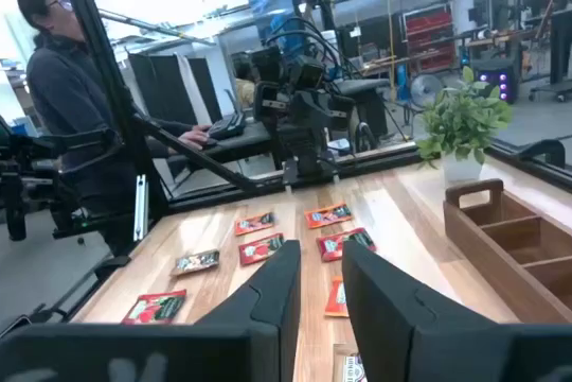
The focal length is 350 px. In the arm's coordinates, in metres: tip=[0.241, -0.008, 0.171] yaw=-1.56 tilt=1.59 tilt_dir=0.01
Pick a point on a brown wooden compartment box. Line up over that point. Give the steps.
Brown wooden compartment box: at (558, 280)
Where the gripper would land: below the image
Offset right in the image ≈ 0.200 m
Offset up in the image ≈ 0.158 m
Image right, in the arm's axes = (cos(yaw), sin(yaw)) = (cos(-1.56), sin(-1.56)) = (0.011, -1.000)
Image up, in the arm's axes = (-sin(yaw), cos(yaw)) = (1.000, 0.011)
Move = offset right × image right + offset up × image up = 0.200 × (0.011, -1.000) + 0.158 × (1.000, 0.011) = (0.160, -0.198) m
New position = tip + move = (0.241, -0.008) + (0.160, -0.198) = (0.401, -0.206) m
Distance to move = √(0.160² + (-0.198)²) = 0.255 m
Already lined up (within 0.02 m)? 0.255 ≥ 0.02, so no
